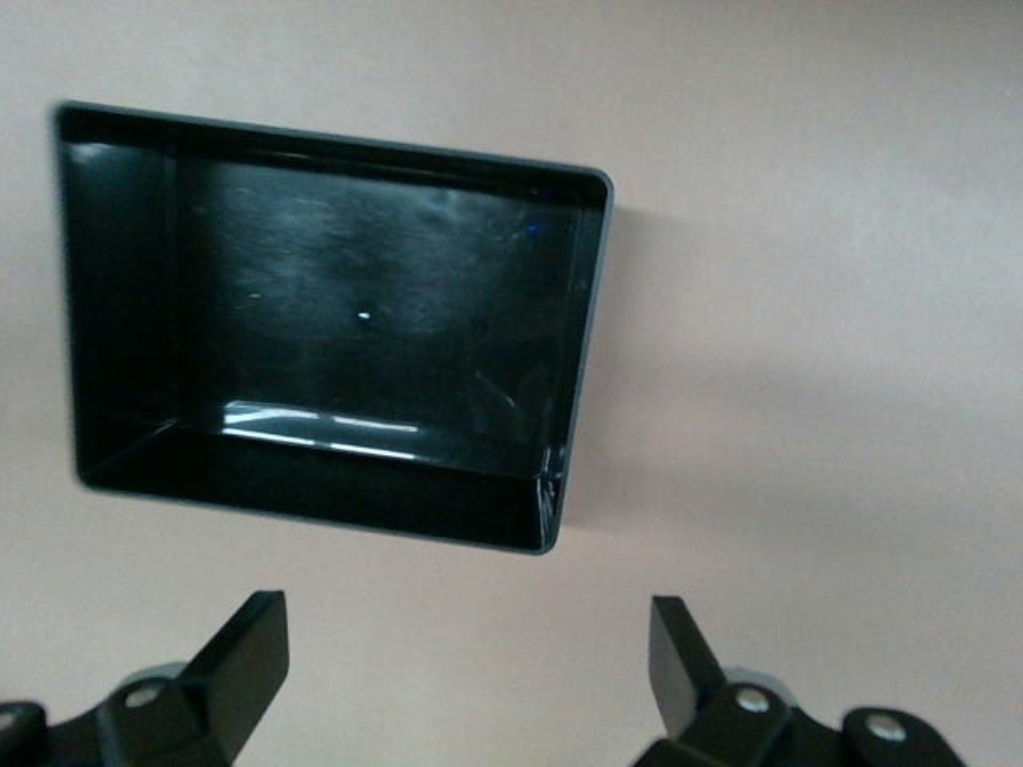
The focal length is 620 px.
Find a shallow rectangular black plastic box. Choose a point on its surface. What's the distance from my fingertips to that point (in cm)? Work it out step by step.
Where the fingertips would meet: at (474, 611), depth ≈ 16.4 cm
Shallow rectangular black plastic box: at (328, 328), depth ≈ 47.7 cm
Forward = object depth - fingertip depth = 47.7 - 16.4 = 31.3 cm
Right of the fingertips ≈ -13.4 cm
Down from the fingertips ≈ -10.4 cm
Total distance = √(forward² + right² + down²) = √(31.3² + (-13.4)² + (-10.4)²) = 35.6 cm
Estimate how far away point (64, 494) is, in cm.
52.5
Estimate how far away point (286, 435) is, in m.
0.503
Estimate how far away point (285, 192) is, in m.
0.452
